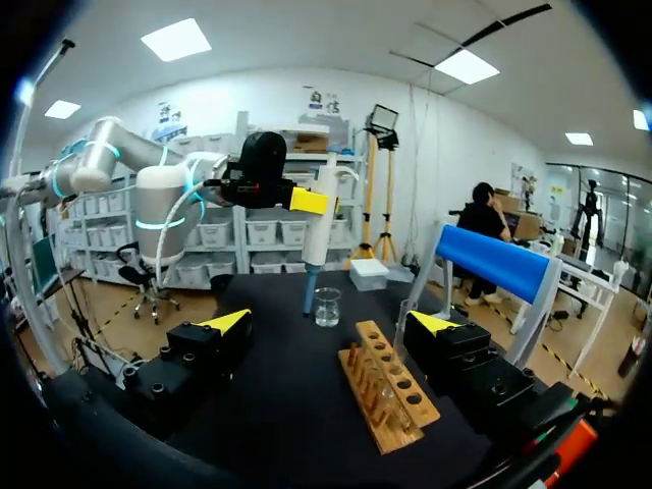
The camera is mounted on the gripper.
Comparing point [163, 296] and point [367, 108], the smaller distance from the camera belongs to point [163, 296].
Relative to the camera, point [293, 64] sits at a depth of 1.94 m.
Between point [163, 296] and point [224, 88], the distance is 2.52 m.
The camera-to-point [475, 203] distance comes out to 1.53 m.
